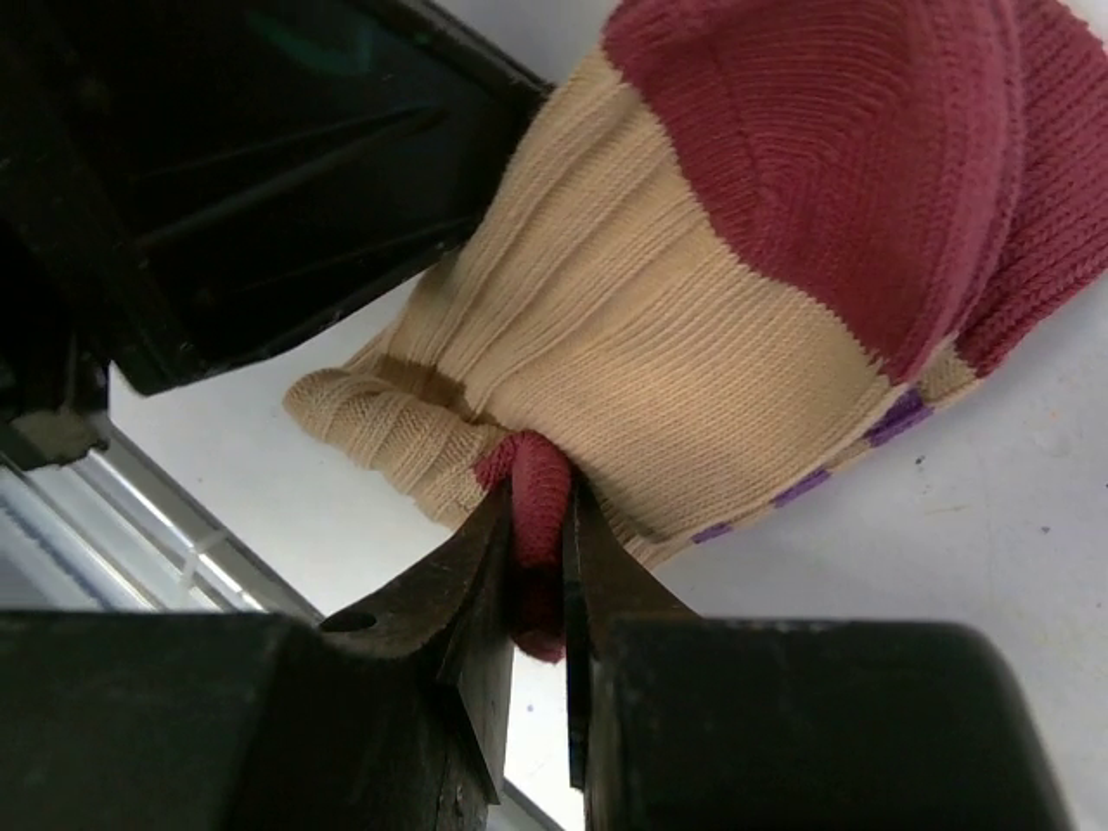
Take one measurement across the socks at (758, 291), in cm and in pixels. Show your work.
True size ≈ 8.0 cm
Endpoints: (559, 89), (897, 432)
Size in the image = √((897 - 559)² + (432 - 89)²) = 482 px
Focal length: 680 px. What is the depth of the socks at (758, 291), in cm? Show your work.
Depth = focal length · true size / size in the image = 680 · 8.0 / 482 = 11.3 cm
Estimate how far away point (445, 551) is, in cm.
10.1
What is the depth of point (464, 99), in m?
0.11
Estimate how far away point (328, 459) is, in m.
0.20
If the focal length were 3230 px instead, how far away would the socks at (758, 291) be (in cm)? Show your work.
Depth = focal length · true size / size in the image = 3230 · 8.0 / 482 = 53.6 cm
